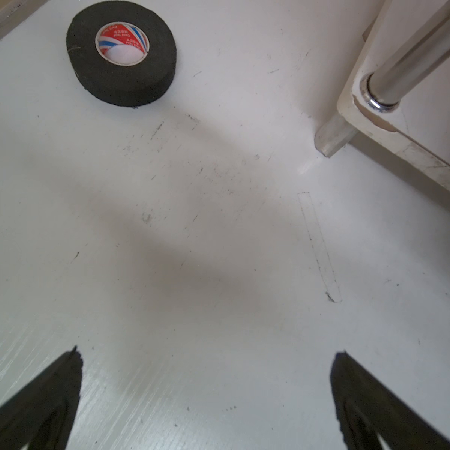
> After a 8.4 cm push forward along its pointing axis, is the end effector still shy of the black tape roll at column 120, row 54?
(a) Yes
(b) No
(a) Yes
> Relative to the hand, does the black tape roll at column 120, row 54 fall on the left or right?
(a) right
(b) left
(b) left
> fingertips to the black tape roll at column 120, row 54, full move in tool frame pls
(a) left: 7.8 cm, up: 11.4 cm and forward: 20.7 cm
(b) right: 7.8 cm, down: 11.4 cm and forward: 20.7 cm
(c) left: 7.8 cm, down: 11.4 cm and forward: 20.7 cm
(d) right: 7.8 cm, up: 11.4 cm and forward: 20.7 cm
(a) left: 7.8 cm, up: 11.4 cm and forward: 20.7 cm
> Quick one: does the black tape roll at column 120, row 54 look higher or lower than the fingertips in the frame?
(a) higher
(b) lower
(a) higher
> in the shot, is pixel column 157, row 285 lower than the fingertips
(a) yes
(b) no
(b) no
